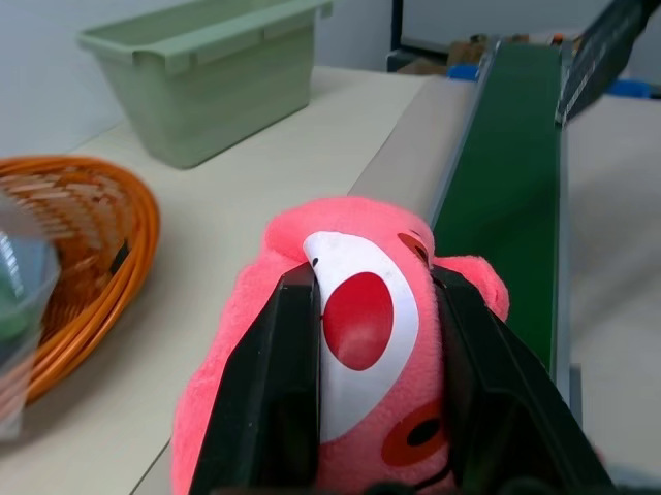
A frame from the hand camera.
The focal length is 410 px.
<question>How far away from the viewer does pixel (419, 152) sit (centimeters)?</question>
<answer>It's roughly 48.5 cm from the lens.</answer>
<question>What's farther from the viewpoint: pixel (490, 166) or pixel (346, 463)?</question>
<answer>Pixel (490, 166), it's more distant.</answer>
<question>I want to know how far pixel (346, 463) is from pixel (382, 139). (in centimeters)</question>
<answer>Around 48.1 cm.</answer>
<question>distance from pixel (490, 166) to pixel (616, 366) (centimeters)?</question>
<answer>Somewhere around 17.0 cm.</answer>
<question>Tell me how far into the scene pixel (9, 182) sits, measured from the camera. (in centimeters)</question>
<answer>Looks like 34.6 cm.</answer>
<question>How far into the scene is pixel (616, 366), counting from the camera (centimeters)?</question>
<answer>I'd say 26.4 cm.</answer>
